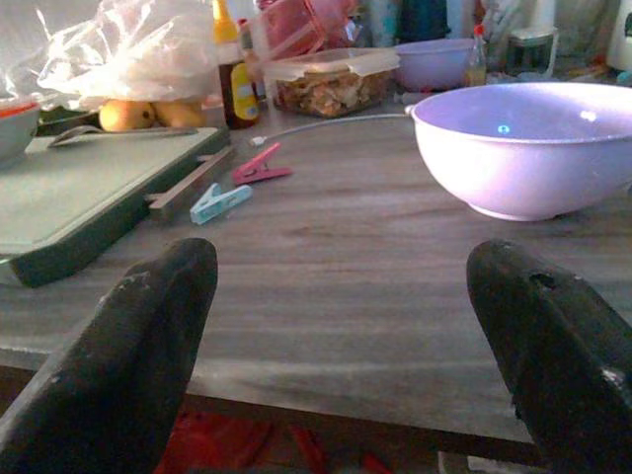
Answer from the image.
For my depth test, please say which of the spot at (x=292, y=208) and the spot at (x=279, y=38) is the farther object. the spot at (x=279, y=38)
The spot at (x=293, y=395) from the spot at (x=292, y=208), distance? around 15.2 centimetres
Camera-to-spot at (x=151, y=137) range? around 44.3 centimetres
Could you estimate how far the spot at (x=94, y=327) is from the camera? around 6.1 centimetres
